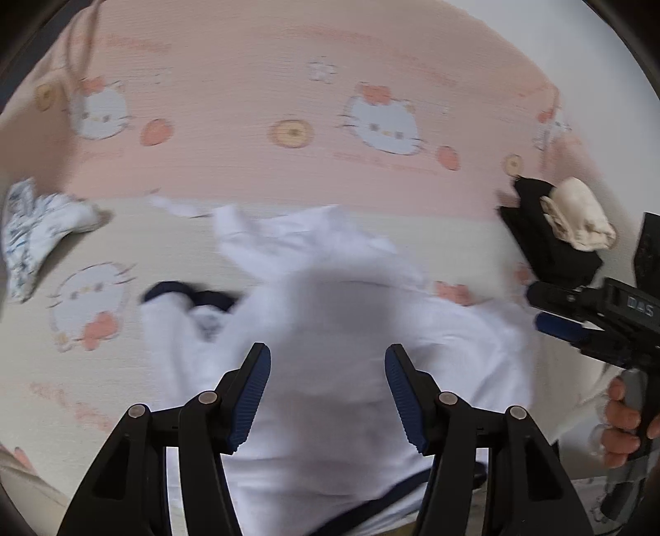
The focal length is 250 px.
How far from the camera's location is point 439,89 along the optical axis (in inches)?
15.54

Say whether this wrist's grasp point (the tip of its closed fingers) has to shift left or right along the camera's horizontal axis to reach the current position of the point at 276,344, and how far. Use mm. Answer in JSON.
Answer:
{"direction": "left", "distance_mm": 33}

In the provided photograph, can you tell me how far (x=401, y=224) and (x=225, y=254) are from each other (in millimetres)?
226

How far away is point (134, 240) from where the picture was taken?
22.4 cm

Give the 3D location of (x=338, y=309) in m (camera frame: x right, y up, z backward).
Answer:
(0.009, -0.020, -0.192)

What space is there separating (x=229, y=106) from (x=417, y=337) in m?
0.454

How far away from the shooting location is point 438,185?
0.419 m

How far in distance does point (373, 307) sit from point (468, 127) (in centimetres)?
54.5

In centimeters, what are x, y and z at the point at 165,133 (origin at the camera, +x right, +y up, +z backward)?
(-29.8, 27.3, -34.0)

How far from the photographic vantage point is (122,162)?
0.296m

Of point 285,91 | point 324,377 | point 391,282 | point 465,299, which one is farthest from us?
point 285,91

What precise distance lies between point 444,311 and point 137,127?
584 mm

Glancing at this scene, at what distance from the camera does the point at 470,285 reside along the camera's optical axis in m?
0.292

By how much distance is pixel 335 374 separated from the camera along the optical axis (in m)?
0.164

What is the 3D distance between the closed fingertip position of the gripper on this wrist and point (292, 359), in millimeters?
43

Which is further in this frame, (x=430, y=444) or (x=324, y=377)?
(x=324, y=377)

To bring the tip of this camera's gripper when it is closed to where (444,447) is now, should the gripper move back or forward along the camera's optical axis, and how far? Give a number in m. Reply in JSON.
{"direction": "back", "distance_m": 0.077}

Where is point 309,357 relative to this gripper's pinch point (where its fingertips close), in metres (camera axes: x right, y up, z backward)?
(-0.011, -0.016, -0.037)

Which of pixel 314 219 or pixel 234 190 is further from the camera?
pixel 234 190

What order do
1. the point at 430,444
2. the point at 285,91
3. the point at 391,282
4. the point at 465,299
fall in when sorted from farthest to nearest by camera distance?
the point at 285,91 → the point at 465,299 → the point at 391,282 → the point at 430,444

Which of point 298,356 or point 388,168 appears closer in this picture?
point 298,356

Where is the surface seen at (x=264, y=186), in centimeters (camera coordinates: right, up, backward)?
(-8.2, 12.7, -31.5)

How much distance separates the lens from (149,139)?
33.1cm

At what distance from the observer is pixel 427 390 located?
0.081 metres

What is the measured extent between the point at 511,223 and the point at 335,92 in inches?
16.08

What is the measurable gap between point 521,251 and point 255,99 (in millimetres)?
551

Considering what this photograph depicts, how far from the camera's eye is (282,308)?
18.1 centimetres
